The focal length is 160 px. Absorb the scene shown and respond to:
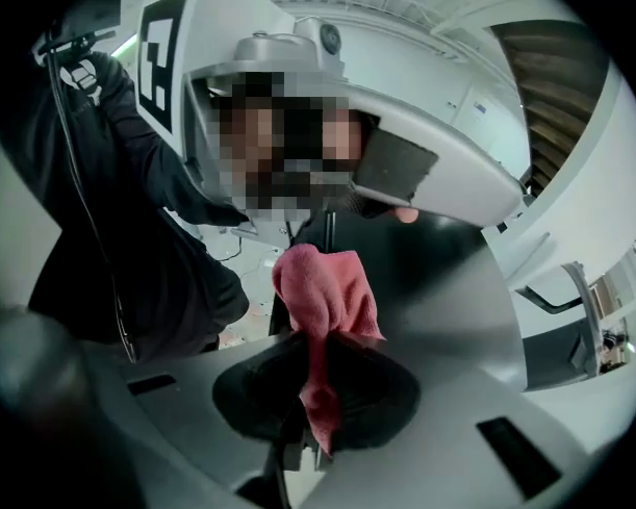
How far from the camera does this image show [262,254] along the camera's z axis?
5.503ft

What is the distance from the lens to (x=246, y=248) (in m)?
1.693

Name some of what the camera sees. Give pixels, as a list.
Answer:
- cloth (325, 295)

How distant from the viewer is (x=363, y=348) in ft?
0.260

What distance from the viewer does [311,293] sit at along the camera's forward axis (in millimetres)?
104

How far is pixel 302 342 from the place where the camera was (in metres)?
0.097

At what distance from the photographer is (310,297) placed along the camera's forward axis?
10.4 cm

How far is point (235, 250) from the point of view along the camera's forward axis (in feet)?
5.531

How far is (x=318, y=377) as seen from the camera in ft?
0.326
